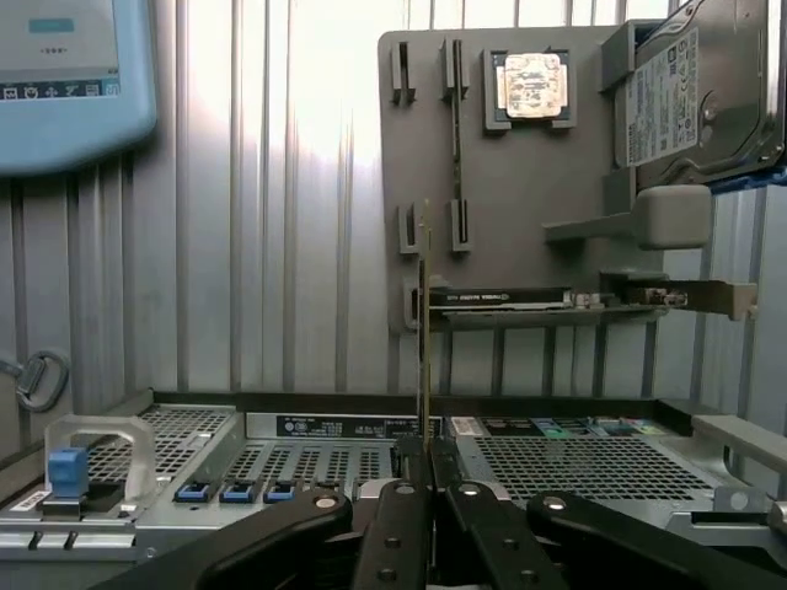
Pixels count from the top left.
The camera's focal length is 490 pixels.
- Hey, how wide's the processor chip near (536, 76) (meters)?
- I'd put it at 0.043 m.
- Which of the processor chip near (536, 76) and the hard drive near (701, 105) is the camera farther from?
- The processor chip, it's more distant.
